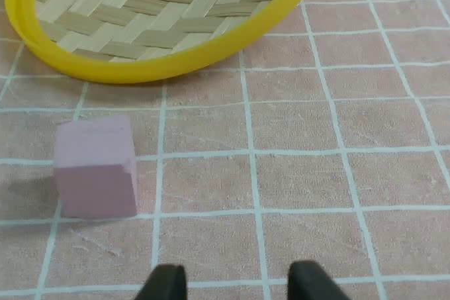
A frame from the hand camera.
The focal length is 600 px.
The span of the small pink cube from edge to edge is 1.4 inches.
